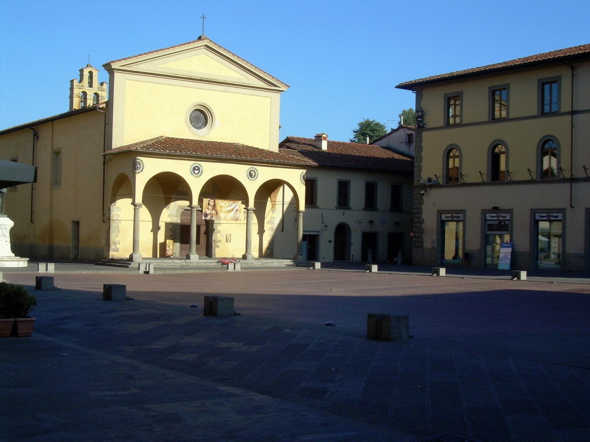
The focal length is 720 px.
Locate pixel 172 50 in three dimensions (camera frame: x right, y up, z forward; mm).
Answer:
(-6238, 8691, 36469)

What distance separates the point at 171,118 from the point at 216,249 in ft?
24.7

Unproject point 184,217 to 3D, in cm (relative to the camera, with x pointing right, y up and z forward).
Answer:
(-583, 21, 3788)

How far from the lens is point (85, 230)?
3772cm

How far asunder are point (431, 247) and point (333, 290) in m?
19.5

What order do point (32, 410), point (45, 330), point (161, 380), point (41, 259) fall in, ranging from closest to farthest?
point (32, 410) < point (161, 380) < point (45, 330) < point (41, 259)

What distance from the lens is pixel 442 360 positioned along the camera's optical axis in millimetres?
9320

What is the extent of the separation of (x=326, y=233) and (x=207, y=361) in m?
35.4

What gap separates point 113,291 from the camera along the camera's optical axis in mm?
16297

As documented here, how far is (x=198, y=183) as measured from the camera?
35.3 metres

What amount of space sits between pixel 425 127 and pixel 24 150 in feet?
81.6

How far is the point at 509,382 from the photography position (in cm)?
806

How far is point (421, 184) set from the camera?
40469 mm

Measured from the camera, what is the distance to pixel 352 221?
45.8 metres

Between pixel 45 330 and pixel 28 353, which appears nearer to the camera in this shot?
pixel 28 353

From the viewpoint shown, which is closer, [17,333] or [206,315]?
[17,333]

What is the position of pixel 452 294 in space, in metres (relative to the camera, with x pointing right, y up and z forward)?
(4.64, -2.15, 21.09)

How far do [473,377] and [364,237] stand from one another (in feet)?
126

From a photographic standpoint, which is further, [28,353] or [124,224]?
[124,224]

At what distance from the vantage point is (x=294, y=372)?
8719mm

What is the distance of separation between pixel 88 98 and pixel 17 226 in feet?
67.5

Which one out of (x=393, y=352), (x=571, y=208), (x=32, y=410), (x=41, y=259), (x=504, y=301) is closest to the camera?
(x=32, y=410)

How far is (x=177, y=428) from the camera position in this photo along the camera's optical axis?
621cm
